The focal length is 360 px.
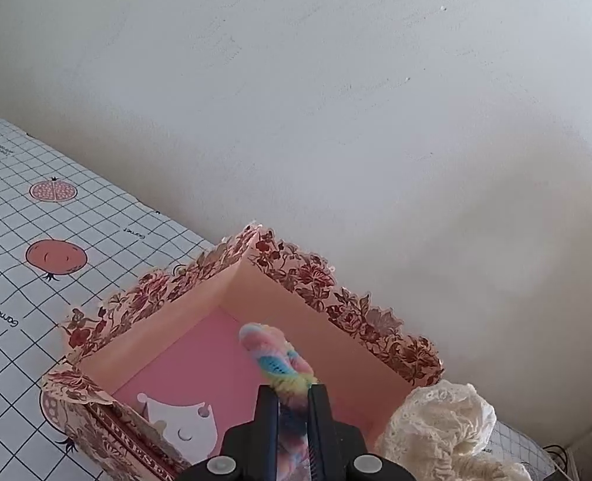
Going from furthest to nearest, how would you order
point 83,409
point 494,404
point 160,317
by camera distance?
point 494,404, point 160,317, point 83,409

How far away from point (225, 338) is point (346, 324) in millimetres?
117

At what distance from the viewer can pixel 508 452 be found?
405 mm

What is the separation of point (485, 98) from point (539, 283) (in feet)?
0.88

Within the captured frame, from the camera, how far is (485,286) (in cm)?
45.5

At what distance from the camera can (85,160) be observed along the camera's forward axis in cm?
52.0

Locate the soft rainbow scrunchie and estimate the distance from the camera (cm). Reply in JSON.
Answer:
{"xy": [275, 355], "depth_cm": 12.0}

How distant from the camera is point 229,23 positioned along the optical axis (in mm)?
417

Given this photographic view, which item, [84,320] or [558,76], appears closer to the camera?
[84,320]

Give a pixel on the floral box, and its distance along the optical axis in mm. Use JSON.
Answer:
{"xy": [351, 310], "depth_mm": 318}

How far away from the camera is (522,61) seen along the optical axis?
352 millimetres

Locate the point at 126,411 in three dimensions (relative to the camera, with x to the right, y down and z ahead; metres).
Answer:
(-0.076, 0.074, 0.134)

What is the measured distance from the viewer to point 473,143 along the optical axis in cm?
40.4

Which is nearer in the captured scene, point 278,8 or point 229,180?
point 278,8

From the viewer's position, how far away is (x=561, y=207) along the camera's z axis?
395mm

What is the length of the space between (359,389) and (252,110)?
0.36m

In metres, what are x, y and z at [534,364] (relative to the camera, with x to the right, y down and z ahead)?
(0.392, 0.184, 0.469)

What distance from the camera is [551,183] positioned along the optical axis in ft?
1.28

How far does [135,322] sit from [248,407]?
13.1 cm
